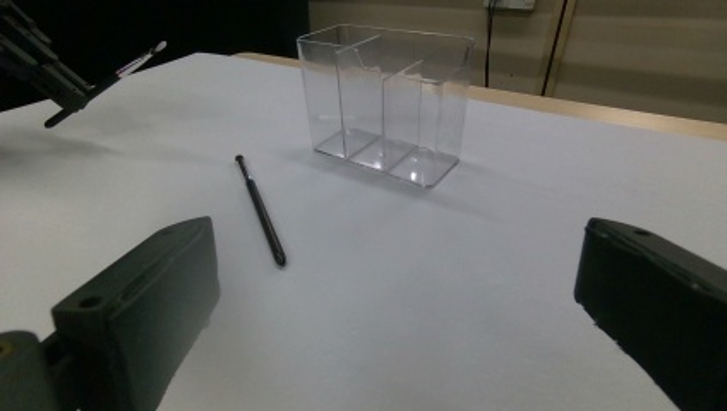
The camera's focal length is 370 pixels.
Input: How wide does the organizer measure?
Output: I'd say 13.2 cm.
